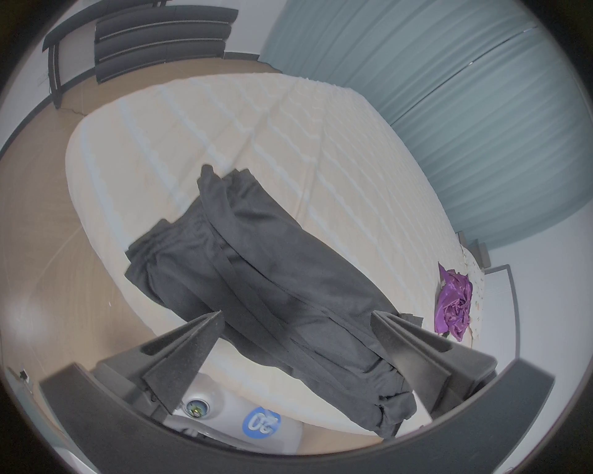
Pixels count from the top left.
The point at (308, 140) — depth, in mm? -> The point at (308, 140) sits about 302 mm away.
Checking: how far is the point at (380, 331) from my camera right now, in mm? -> Roughly 75 mm from the viewpoint.
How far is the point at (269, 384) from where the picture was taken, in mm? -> About 140 mm from the camera.
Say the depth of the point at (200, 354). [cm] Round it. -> I'd say 6 cm.
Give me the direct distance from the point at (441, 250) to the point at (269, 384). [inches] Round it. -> About 34 in, straight-line.
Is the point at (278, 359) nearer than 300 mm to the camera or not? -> Yes.
